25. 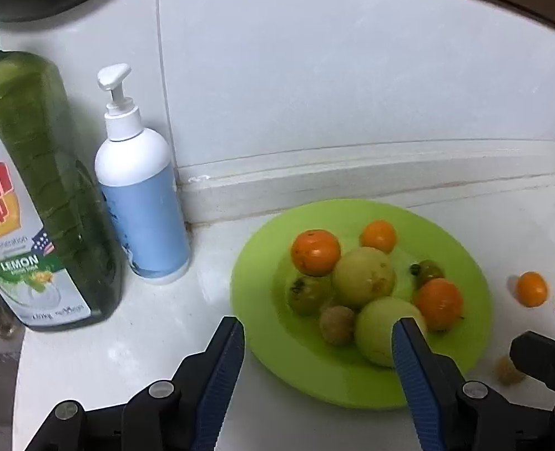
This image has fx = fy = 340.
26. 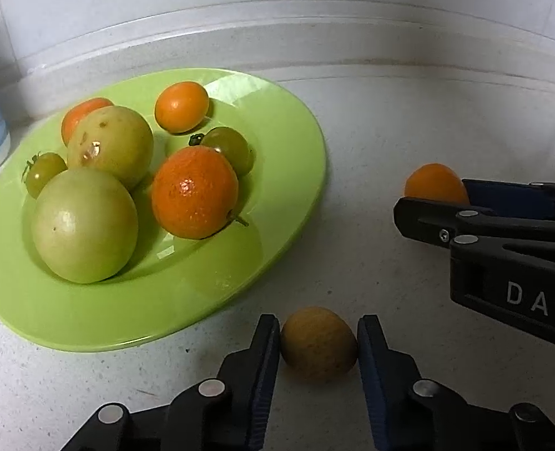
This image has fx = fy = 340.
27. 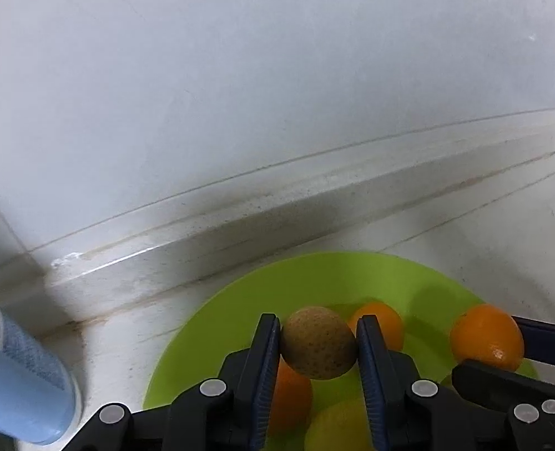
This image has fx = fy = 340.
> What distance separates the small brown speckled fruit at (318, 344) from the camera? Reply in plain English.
In this image, the depth of the small brown speckled fruit at (318, 344) is roughly 10.5 cm.
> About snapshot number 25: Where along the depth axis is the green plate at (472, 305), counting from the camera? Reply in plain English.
Along the camera's viewing axis, the green plate at (472, 305) is 24.5 cm out.
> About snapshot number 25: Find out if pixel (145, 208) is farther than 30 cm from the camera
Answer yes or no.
No.
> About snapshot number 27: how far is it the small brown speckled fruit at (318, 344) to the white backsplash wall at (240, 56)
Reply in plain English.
The actual distance between the small brown speckled fruit at (318, 344) and the white backsplash wall at (240, 56) is close to 12.9 cm.
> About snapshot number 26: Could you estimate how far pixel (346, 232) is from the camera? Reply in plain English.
Measured from the camera, pixel (346, 232) is 16.4 cm away.
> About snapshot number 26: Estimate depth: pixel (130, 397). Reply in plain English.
Relative to the camera, pixel (130, 397) sits at a depth of 11.4 cm.
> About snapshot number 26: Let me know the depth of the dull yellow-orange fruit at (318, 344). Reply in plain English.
The camera sees the dull yellow-orange fruit at (318, 344) at a depth of 10.6 cm.
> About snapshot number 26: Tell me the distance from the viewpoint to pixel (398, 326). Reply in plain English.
The depth at pixel (398, 326) is 13.1 cm.
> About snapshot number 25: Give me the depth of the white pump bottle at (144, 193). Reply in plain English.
The estimated depth of the white pump bottle at (144, 193) from the camera is 22.9 cm.
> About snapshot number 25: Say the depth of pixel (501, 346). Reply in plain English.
Pixel (501, 346) sits 22.8 cm from the camera.
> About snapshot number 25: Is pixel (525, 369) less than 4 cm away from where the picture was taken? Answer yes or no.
No.
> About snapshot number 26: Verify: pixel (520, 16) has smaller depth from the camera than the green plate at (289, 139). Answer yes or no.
No.
